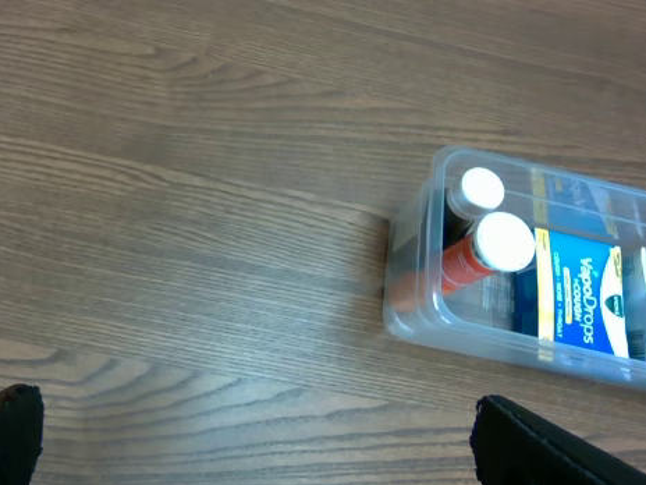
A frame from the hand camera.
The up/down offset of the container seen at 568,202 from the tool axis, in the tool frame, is 4.6cm down.
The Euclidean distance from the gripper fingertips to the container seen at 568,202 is 35.6cm.
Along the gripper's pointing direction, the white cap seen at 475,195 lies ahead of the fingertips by 20.3cm.
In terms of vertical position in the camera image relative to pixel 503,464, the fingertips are further up.
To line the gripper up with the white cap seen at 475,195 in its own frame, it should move 13.9cm to the right and 2.2cm down.
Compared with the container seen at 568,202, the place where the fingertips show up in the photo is lower.
